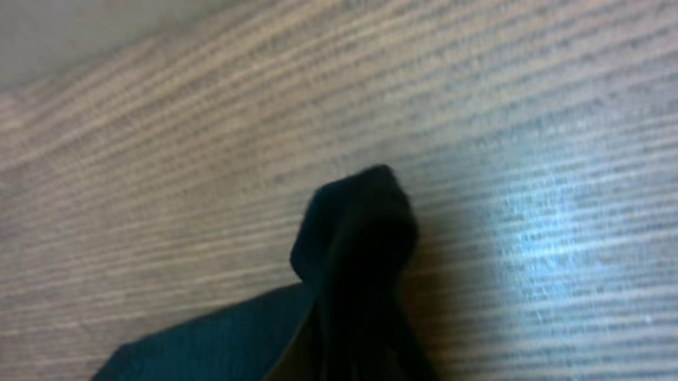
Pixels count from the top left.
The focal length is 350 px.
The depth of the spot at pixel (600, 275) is 9 centimetres.
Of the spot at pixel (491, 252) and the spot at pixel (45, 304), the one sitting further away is the spot at pixel (45, 304).
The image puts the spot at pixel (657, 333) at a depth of 9 centimetres.
